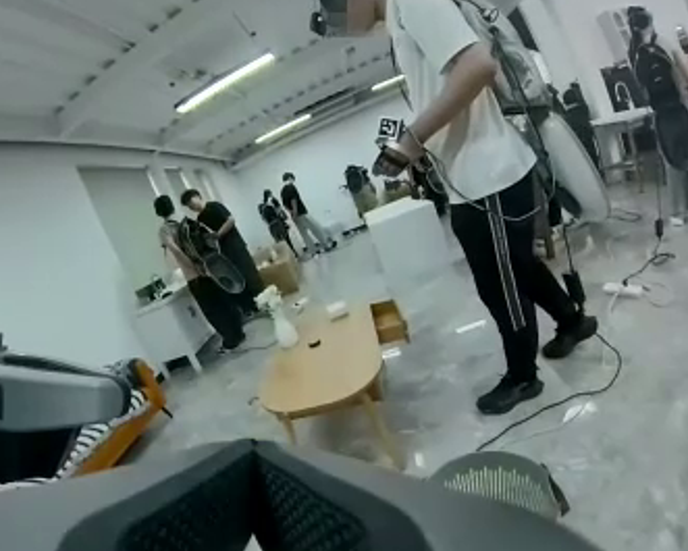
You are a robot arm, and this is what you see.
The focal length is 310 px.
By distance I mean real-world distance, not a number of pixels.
### Point (474, 398) is how far from point (252, 190)?
It's about 480 centimetres.

### Point (260, 134) is how far from point (123, 65)?
It's about 303 centimetres.

### Point (267, 254) is how far from point (366, 333)?
It's about 366 centimetres.

### Report the depth value at point (140, 55).
It's 199 centimetres away.

### What depth would a depth sensor at the camera report for point (252, 190)?
Close to 518 centimetres.

### So which is further, point (366, 333) or point (123, 65)?
It's point (123, 65).

### What's the distance from my viewpoint to point (474, 398)?
142 centimetres or so.

### What is the depth value of point (260, 134)?
Approximately 496 centimetres.

